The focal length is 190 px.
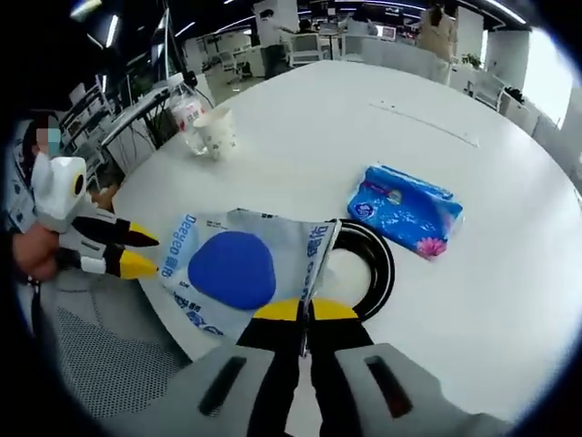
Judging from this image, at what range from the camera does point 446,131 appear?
1.041ft

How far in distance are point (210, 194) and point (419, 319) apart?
1.034 ft

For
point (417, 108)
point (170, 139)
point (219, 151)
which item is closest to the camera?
point (219, 151)

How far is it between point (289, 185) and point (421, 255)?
0.190 meters

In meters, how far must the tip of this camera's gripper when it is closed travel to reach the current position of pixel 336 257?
0.071

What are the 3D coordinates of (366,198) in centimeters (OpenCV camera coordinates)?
(8.0, -1.7, 22.3)

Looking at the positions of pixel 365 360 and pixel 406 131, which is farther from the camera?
pixel 406 131

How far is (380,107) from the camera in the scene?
15.20 inches

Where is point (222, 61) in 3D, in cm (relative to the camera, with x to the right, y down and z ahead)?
(-180.9, -356.4, 319.5)

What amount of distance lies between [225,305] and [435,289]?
0.217m

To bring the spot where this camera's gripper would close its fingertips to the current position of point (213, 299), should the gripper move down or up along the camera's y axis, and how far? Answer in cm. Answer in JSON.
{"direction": "down", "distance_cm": 3.5}

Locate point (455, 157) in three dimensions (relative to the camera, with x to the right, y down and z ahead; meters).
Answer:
(0.292, -0.104, 0.262)

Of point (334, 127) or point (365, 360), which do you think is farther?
point (334, 127)

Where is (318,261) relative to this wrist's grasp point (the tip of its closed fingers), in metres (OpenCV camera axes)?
(0.003, -0.020, 0.010)

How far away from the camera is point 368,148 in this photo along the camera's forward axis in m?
0.291

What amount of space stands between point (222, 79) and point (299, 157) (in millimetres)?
4938

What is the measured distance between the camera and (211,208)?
254 millimetres

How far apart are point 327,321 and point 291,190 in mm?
197

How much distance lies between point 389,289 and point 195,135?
39.4cm

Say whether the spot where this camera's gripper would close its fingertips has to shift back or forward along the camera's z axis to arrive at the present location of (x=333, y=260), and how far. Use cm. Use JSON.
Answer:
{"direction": "forward", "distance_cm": 6.3}

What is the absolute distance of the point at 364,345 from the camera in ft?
0.185

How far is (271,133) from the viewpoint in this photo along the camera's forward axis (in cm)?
35.3

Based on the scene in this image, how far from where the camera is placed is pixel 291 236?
19.0cm

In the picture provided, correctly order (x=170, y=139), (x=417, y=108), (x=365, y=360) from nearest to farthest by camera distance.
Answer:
1. (x=365, y=360)
2. (x=417, y=108)
3. (x=170, y=139)

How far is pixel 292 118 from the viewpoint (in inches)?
14.99

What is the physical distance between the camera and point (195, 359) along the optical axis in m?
0.137

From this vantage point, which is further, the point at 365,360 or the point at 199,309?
the point at 199,309
